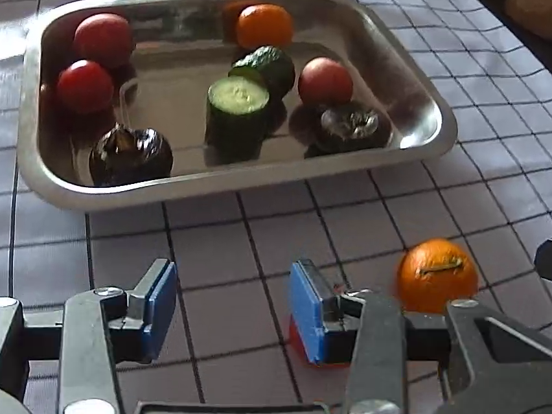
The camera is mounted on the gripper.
1. In a horizontally flipped copy of this image, which side of the orange at <260, 23> would the dark round fruit at <84, 84> be on, right or left?
Right
2. Moving sideways, through which edge could the metal tray at <184, 52> leave the frame after the shorter trip: right or left?
Left
3. If you cut the photo vertically between the orange at <260, 23> and the dark round fruit at <84, 84>, would the dark round fruit at <84, 84> be on the right-hand piece?
No
